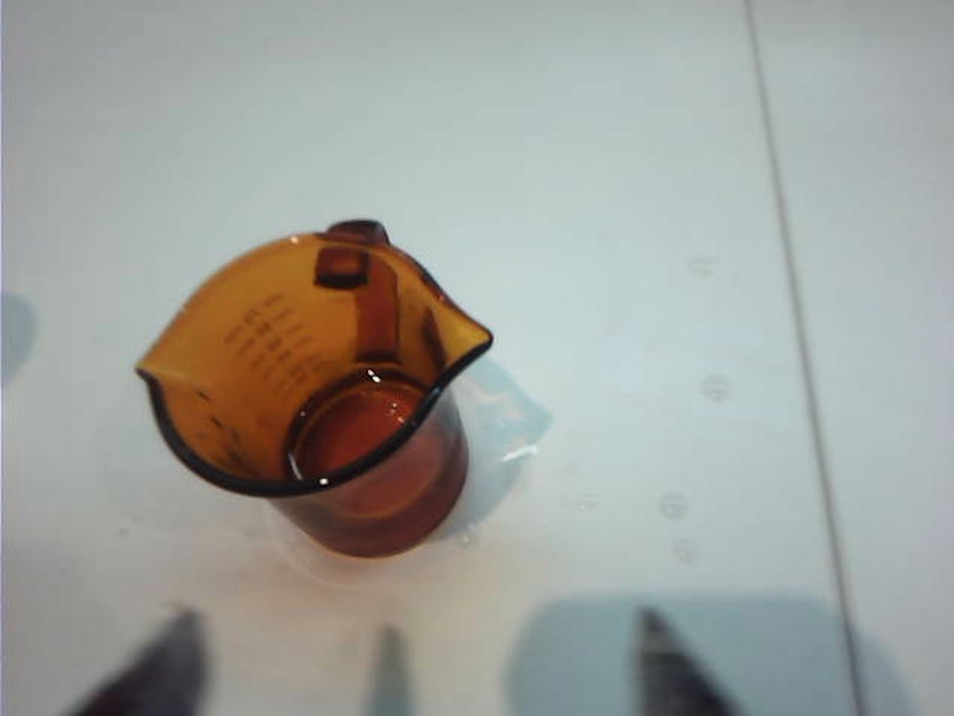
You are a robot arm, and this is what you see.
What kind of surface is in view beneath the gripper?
A smooth white surface with droplets
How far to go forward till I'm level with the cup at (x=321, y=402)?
~89 millimeters
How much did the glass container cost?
Can't tell from the photo
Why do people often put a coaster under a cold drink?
It keeps moisture from the glass from marking the table.
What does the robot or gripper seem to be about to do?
It seems to be approaching the amber measuring cup, perhaps to pick it up.
